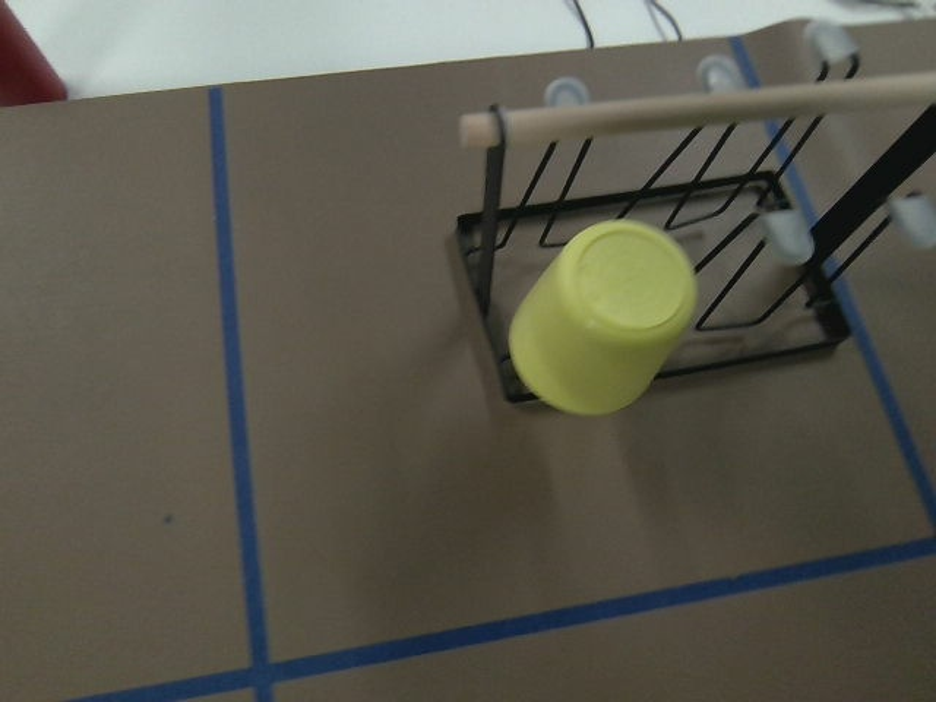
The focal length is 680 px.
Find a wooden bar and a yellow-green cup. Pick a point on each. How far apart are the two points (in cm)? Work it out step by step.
Wooden bar: pixel (688, 113), depth ≈ 28.1 cm
Yellow-green cup: pixel (603, 316), depth ≈ 26.8 cm
Difference across the image ≈ 9.3 cm
Depth difference = 28.1 - 26.8 = 1.3 cm
Total distance = √(difference across the image² + depth difference²) = √(9.3² + 1.3²) = 9.4 cm
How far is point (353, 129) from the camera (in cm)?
48.9
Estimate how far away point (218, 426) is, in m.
0.409
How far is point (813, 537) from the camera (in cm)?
40.1
